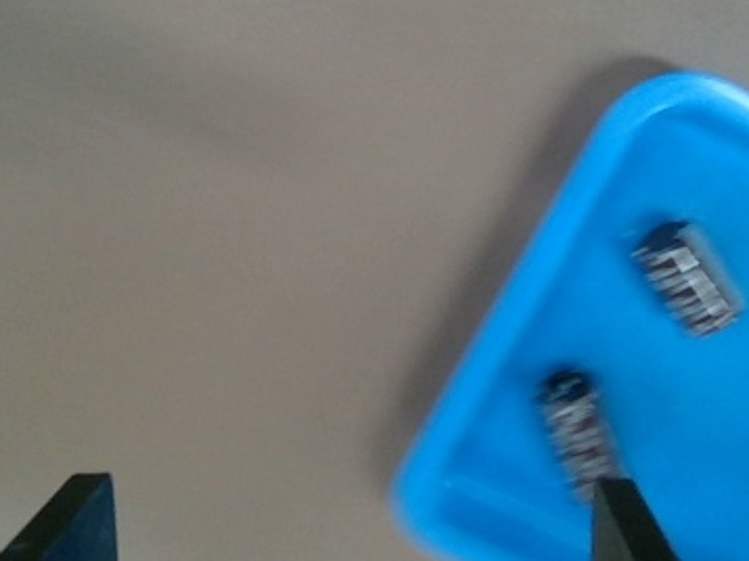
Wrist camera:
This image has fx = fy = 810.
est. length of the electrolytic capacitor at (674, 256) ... 52 millimeters
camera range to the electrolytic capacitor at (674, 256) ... 352 millimeters
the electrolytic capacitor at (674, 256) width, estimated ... 29 millimeters
